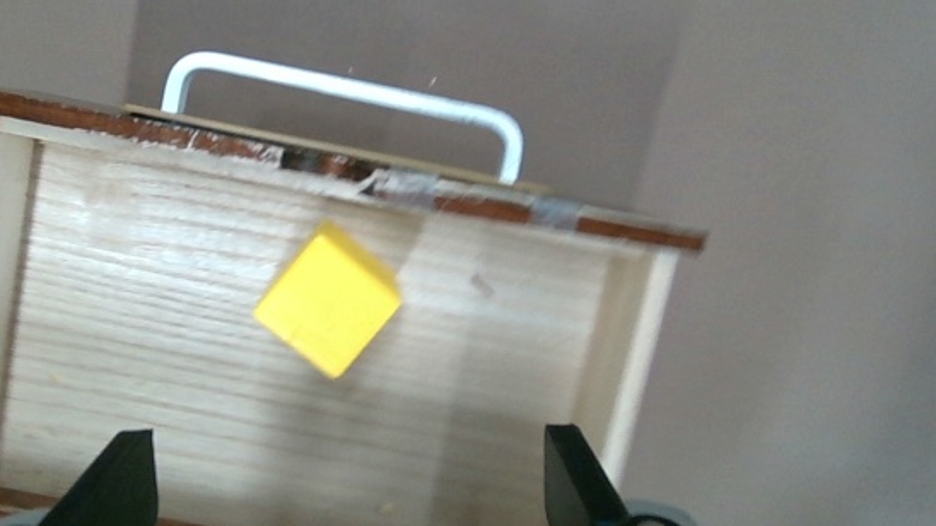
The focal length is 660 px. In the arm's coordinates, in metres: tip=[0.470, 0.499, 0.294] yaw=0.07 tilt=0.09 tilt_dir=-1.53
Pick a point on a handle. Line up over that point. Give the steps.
Handle: at (489, 118)
Where the gripper would land: (367, 267)
Gap right in the image: about 0.057 m
Gap up in the image: about 0.066 m
Image right, in the arm's axes = (cos(yaw), sin(yaw)) = (cos(0.07), sin(0.07)) = (0.998, 0.070)
Image up, in the arm's axes = (-sin(yaw), cos(yaw)) = (-0.070, 0.998)
Move = gap right * image right + gap up * image up = 0.057 * (0.998, 0.070) + 0.066 * (-0.070, 0.998) = (0.052, 0.070) m
Goal = tip + move = (0.470, 0.499) + (0.052, 0.070) = (0.522, 0.569) m
Distance to move = sqrt(0.052^2 + 0.070^2) = 0.087 m
Lined up before moving (within 0.02 m)? 0.087 >= 0.02, so no
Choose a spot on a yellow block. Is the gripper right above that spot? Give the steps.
Yellow block: at (333, 298)
Where the gripper would land: (367, 267)
Gap right in the image: about -0.015 m
Gap up in the image: about -0.012 m
Image right, in the arm's axes = (cos(yaw), sin(yaw)) = (cos(0.07), sin(0.07)) = (0.998, 0.070)
Image up, in the arm's axes = (-sin(yaw), cos(yaw)) = (-0.070, 0.998)
Move = gap right * image right + gap up * image up = -0.015 * (0.998, 0.070) + (-0.012) * (-0.070, 0.998) = (-0.014, -0.013) m
Goal = tip + move = (0.470, 0.499) + (-0.014, -0.013) = (0.456, 0.486) m
Distance to move = sqrt((-0.014)^2 + (-0.013)^2) = 0.019 m
Lined up (within 0.02 m)? 0.019 < 0.02, so yes
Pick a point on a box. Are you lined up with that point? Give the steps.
Box: at (113, 239)
Where the gripper would land: (367, 267)
Gap right in the image: about -0.131 m
Gap up in the image: about 0.005 m
Image right, in the arm's axes = (cos(yaw), sin(yaw)) = (cos(0.07), sin(0.07)) = (0.998, 0.070)
Image up, in the arm's axes = (-sin(yaw), cos(yaw)) = (-0.070, 0.998)
Move = gap right * image right + gap up * image up = -0.131 * (0.998, 0.070) + 0.005 * (-0.070, 0.998) = (-0.131, -0.004) m
Goal = tip + move = (0.470, 0.499) + (-0.131, -0.004) = (0.339, 0.495) m
Distance to move = sqrt((-0.131)^2 + (-0.004)^2) = 0.131 m
Lined up (within 0.02 m)? 0.131 >= 0.02, so no
